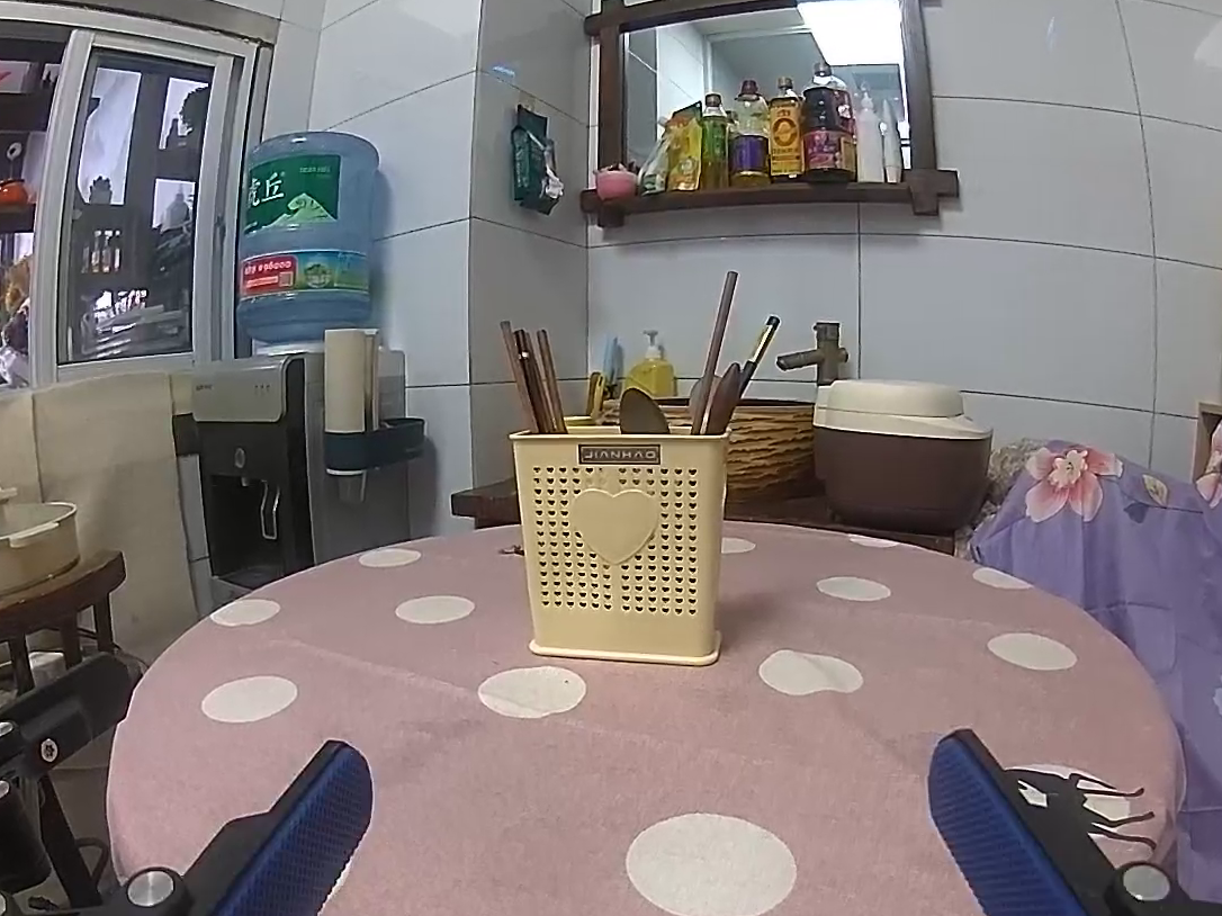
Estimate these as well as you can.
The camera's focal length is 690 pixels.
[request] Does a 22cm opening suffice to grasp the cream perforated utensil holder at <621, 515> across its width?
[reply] Yep
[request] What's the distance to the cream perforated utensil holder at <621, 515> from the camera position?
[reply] It's about 44.3cm away.
